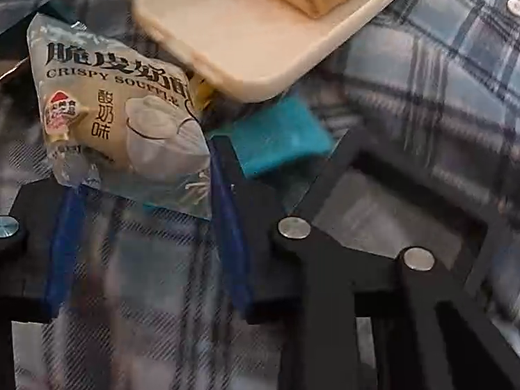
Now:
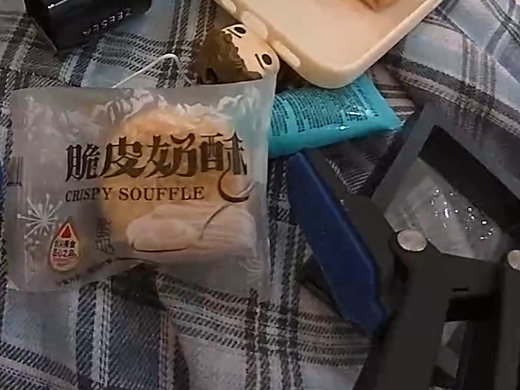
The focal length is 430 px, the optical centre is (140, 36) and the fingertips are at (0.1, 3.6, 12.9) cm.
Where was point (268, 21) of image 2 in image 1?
[190, 46]
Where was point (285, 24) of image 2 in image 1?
[207, 46]
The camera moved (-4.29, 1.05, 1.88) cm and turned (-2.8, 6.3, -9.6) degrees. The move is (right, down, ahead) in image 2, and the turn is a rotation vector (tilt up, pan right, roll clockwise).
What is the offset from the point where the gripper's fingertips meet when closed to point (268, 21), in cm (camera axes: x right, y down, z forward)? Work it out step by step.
Same point in image 1: (190, 46)
Lens distortion: small
With the camera's turn undone = (190, 46) rotated by (2.8, -6.3, 9.6) degrees = (142, 29)
Parallax in x = 142 - 268 = -126 px
Pixels from centre = 142 - 140 = 2 px
Depth = (focal length * move right - pixels from centre * move ahead) / parallax = (430 * (-4.29) - 2 * 1.88) / (-126) = (-1844.7 - 3.76) / (-126) = -1848.46 / (-126) = 14.7 cm
Right of the camera: about 4.5 cm
Down from the camera: about -0.5 cm
Offset = (right, down, depth) - fingertips = (4.5, -0.5, 14.7) - (0.1, 3.6, 12.9) = (4.4, -4.1, 1.8) cm
Between the fingers? no
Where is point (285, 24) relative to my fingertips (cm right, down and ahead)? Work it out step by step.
Same point in image 1: (207, 46)
Lens distortion: small
With the camera's turn undone = (207, 46) rotated by (2.8, -6.3, 9.6) degrees = (159, 32)
Parallax in x = 159 - 285 = -126 px
Pixels from centre = 159 - 140 = 19 px
Depth = (focal length * move right - pixels from centre * move ahead) / parallax = (430 * (-4.29) - 19 * 1.88) / (-126) = (-1844.7 - 35.72) / (-126) = -1880.42 / (-126) = 14.9 cm
Right of the camera: about 5.3 cm
Down from the camera: about -0.4 cm
Offset = (right, down, depth) - fingertips = (5.3, -0.4, 14.9) - (0.1, 3.6, 12.9) = (5.2, -4.0, 2.0) cm
Between the fingers? no
